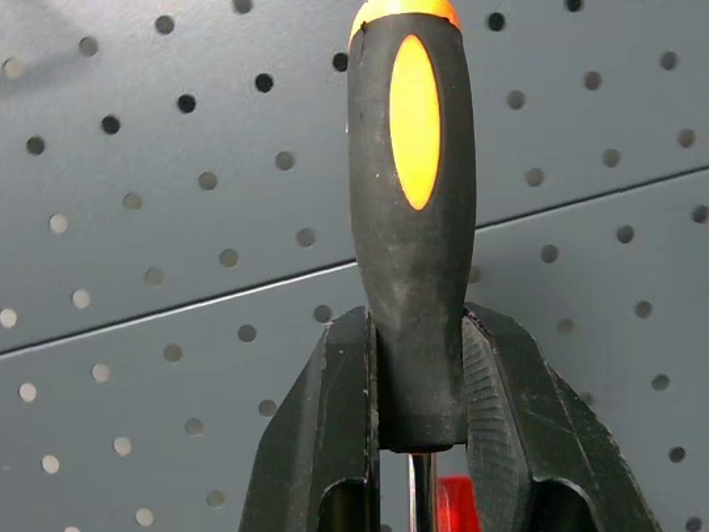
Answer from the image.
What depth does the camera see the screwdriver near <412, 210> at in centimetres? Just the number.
8.8

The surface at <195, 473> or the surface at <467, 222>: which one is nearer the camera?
surface at <467, 222>

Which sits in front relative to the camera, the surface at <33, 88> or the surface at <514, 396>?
surface at <514, 396>

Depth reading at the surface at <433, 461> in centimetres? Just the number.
9.3

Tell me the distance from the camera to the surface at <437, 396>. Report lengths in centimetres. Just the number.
8.7

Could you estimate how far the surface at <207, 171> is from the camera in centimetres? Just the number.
20.6

